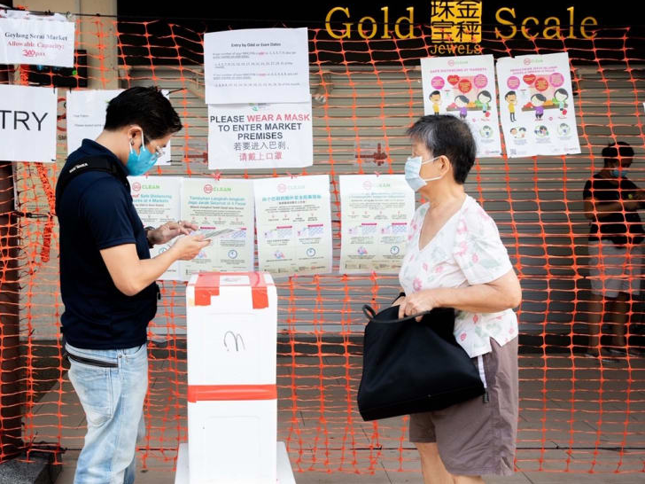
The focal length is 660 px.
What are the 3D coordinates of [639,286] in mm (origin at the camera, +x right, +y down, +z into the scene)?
(3103, 438, 6559)

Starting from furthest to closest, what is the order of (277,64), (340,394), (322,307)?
(322,307) > (340,394) > (277,64)

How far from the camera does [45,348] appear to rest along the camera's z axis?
20.3 ft

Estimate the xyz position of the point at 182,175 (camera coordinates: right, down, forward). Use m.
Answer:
(-1.32, -0.63, 6.19)

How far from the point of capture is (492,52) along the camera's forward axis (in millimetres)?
6327

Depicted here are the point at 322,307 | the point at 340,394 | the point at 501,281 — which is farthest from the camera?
the point at 322,307

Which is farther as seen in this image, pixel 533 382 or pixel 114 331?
pixel 533 382

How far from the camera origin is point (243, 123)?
11.7 ft

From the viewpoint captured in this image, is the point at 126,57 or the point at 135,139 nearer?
the point at 135,139

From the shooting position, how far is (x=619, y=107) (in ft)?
22.6

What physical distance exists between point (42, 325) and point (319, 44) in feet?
12.4

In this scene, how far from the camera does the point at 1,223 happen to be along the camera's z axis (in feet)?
11.1

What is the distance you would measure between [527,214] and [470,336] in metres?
4.67

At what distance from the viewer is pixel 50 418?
454 centimetres

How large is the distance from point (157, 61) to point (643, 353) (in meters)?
5.59

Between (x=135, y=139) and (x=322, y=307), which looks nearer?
(x=135, y=139)

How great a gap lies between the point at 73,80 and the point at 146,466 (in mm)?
3561

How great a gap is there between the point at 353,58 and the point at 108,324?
4575 millimetres

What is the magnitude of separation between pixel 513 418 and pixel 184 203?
204 centimetres

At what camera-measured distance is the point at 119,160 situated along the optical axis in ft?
7.87

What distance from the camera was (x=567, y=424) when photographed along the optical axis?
4.71 metres

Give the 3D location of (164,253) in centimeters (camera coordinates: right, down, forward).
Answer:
(-57, 4, 237)

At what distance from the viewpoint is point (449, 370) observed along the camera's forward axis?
7.63 feet
